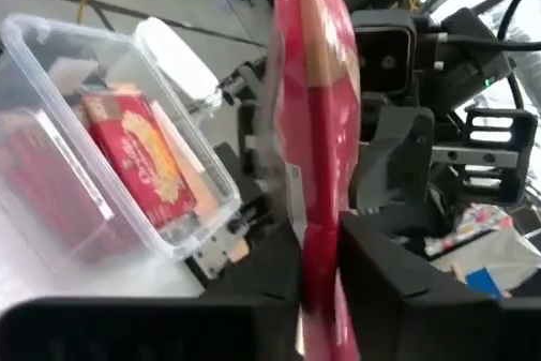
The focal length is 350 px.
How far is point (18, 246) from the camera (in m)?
0.340
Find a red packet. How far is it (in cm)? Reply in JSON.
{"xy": [126, 131], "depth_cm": 37.7}
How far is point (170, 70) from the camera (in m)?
1.368
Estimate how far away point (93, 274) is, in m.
0.390
